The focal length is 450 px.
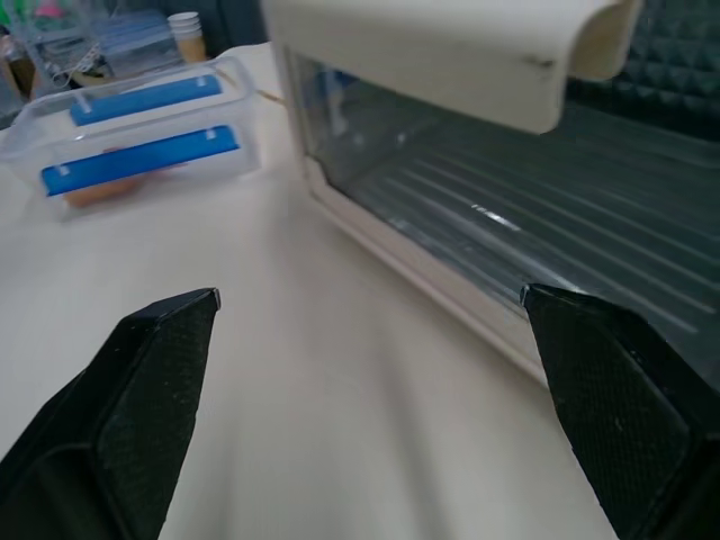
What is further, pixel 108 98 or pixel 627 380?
pixel 108 98

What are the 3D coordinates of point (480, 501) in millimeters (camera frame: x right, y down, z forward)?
(49, 90, 170)

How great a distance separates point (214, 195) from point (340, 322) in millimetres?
183

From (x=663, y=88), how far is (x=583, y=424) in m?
0.287

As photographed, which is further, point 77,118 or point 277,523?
point 77,118

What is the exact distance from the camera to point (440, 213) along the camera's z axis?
0.287m

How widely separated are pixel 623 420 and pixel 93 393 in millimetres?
77

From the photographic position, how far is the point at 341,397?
0.209m

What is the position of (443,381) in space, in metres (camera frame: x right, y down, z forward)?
(0.042, 0.053, 0.209)

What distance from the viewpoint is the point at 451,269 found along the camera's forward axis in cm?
20.7

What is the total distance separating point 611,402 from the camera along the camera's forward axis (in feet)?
0.227

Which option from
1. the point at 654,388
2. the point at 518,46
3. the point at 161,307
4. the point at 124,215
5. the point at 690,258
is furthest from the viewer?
the point at 124,215

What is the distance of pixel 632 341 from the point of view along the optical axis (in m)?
0.068

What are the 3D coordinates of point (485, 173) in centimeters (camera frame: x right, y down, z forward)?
(9.0, -6.5, 30.4)

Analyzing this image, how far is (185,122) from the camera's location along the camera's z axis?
1.106 feet

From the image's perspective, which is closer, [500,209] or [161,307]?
[161,307]

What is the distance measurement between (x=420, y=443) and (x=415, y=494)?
0.021 meters

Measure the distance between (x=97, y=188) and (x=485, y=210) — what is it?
30.4 cm

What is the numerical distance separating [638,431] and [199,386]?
0.077 m

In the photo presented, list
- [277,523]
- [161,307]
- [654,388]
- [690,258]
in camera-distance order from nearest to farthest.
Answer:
[654,388]
[161,307]
[277,523]
[690,258]

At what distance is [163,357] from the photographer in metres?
0.074

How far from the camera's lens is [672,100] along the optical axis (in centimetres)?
27.4

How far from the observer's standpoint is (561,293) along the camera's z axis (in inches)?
3.53
